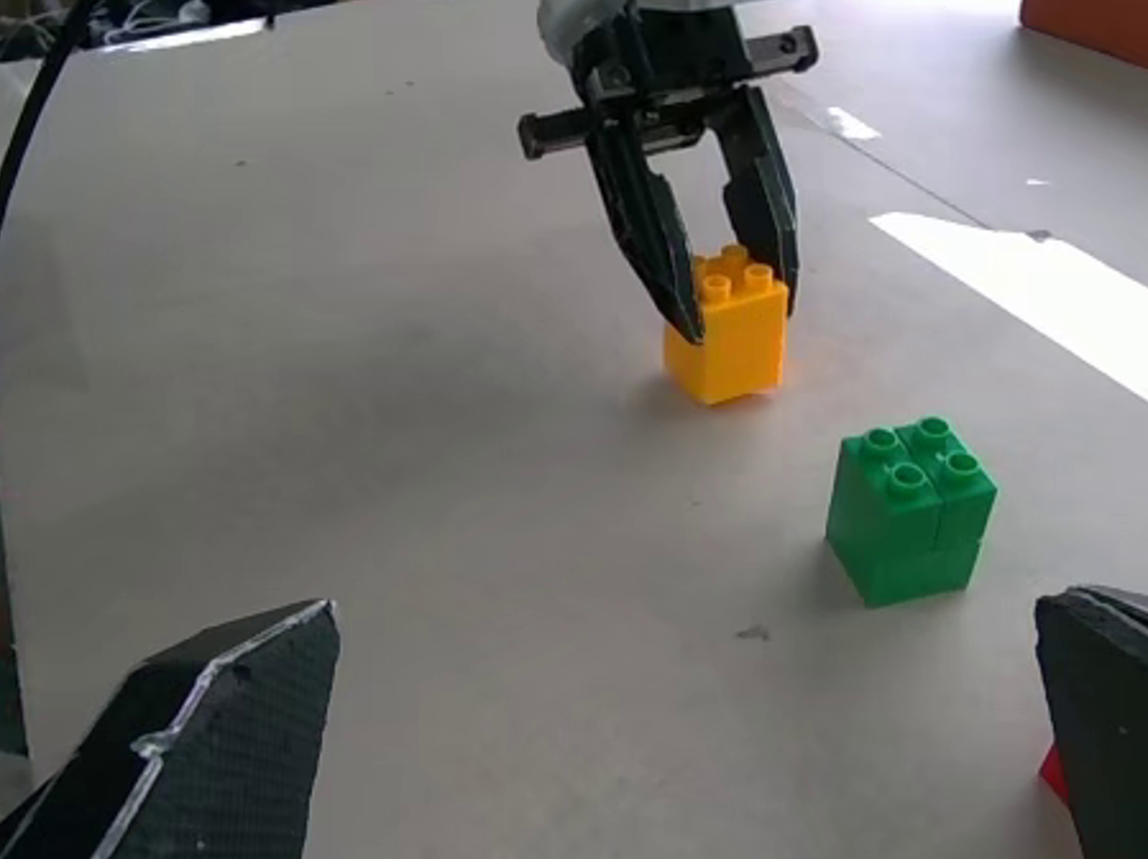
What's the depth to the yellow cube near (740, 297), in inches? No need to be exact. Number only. 12
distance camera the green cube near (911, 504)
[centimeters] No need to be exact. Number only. 25
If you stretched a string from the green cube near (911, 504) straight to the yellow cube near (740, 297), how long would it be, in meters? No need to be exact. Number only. 0.10
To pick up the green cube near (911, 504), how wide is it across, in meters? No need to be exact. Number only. 0.04
